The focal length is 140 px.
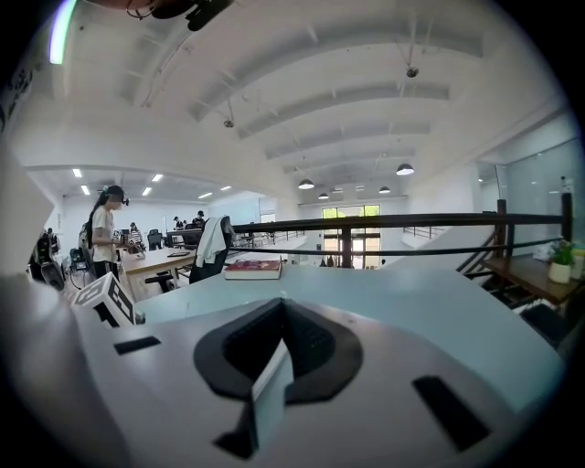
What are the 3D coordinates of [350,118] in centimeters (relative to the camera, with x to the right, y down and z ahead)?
(171.5, -310.5, 293.1)

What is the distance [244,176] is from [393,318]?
435.5cm

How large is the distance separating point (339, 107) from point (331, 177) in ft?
11.358

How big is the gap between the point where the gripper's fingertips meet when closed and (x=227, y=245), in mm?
958

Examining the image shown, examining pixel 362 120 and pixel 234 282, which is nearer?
pixel 234 282

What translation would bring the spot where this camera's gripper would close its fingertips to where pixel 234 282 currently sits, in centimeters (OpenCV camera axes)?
(-23.7, 18.0, 48.4)

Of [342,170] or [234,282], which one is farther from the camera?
[342,170]

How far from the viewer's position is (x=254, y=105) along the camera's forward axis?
246.3cm

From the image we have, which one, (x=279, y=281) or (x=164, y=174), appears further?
(x=164, y=174)

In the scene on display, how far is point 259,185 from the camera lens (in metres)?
4.466

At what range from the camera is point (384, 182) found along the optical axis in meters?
5.068

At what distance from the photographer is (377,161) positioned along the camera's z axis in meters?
4.447

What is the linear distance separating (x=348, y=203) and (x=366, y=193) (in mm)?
894

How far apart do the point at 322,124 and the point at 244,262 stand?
14.100ft

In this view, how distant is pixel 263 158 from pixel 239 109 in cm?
217.3

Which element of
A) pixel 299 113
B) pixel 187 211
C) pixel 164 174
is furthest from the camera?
pixel 187 211

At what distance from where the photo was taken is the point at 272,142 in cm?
407.7

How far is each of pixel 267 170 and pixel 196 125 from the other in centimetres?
284.2

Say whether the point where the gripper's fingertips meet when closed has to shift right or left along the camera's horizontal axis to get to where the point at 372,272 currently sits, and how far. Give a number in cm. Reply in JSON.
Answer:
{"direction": "right", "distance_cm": 39.6}

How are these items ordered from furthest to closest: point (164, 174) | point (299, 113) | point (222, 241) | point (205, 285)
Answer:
point (299, 113)
point (164, 174)
point (222, 241)
point (205, 285)

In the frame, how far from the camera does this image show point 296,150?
432.5cm

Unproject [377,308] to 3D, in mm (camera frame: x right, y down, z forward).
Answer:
(245, 207, 307)

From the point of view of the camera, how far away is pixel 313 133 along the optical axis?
3721 millimetres

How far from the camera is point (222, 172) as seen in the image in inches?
125.50

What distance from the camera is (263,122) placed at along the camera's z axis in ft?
10.106

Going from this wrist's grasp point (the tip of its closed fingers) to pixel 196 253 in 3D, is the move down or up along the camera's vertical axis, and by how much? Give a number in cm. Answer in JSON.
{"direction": "down", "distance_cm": 12.6}

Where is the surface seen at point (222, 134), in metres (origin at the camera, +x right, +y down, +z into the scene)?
(-1.727, -2.597, 3.025)
